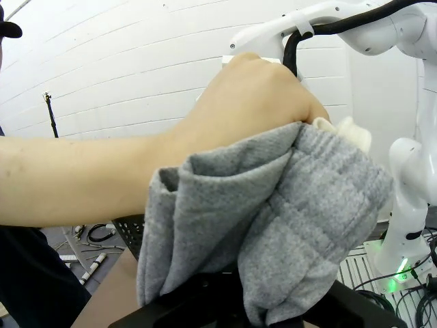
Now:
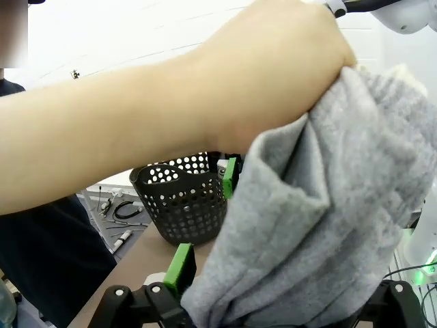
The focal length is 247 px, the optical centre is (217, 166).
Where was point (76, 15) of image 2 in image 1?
[49, 35]
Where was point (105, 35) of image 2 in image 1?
[76, 56]
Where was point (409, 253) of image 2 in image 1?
[380, 263]
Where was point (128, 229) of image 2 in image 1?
[102, 252]
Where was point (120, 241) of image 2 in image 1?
[96, 264]
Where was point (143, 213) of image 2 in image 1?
[117, 236]
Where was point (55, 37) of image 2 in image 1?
[28, 57]
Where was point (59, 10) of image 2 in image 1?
[32, 30]
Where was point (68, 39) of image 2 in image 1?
[40, 60]
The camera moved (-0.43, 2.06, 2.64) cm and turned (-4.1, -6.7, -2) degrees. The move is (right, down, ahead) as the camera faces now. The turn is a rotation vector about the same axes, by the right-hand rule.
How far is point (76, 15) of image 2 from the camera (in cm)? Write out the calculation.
In image 1: (49, 35)
Lens distortion: too large to triangulate
Estimated depth ~ 171.8 cm
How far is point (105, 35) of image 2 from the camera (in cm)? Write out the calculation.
In image 1: (76, 56)
Lens distortion: too large to triangulate
Estimated depth ~ 174.4 cm
